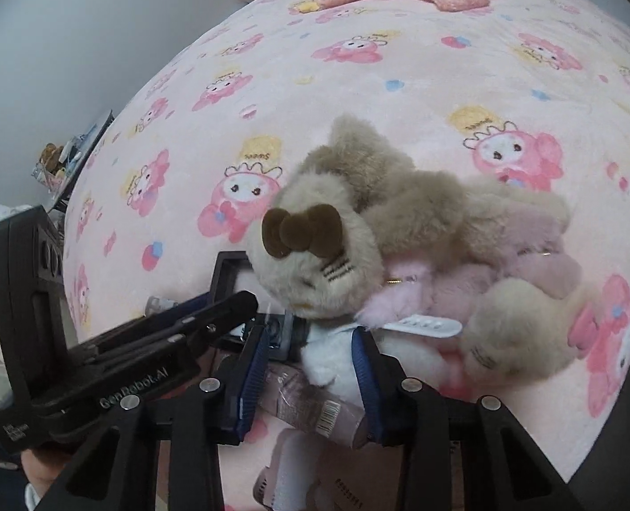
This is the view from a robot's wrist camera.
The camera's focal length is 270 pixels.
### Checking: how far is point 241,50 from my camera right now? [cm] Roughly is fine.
35 centimetres

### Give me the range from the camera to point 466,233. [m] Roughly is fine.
0.11 metres

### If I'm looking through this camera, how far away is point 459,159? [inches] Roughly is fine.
6 inches

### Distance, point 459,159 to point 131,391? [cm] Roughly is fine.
23 centimetres

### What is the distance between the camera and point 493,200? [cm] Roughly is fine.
10 centimetres

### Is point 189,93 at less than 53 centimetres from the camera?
yes

